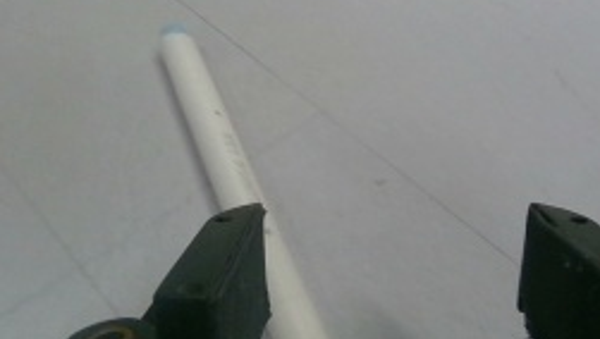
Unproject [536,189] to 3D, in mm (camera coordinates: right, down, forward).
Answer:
(78, 7, 165)

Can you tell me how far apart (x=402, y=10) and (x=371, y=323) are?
0.144 m

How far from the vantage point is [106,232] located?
0.154 metres

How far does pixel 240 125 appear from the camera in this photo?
182mm

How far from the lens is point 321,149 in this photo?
0.175 m

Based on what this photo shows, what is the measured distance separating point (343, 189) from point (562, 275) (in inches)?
3.60

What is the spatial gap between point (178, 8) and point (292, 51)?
5.3 centimetres

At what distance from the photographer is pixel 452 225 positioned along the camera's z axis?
156 mm

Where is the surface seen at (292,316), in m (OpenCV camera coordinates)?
(-0.002, 0.036, 0.126)

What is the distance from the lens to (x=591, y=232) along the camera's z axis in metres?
0.079

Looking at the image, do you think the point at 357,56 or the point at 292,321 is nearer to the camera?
the point at 292,321

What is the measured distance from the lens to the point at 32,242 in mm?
152

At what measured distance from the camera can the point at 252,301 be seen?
0.290 ft

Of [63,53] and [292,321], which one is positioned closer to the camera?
[292,321]

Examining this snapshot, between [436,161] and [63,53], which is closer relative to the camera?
[436,161]

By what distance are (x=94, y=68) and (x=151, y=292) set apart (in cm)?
9.7

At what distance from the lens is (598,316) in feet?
0.225

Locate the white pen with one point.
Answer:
[240, 196]
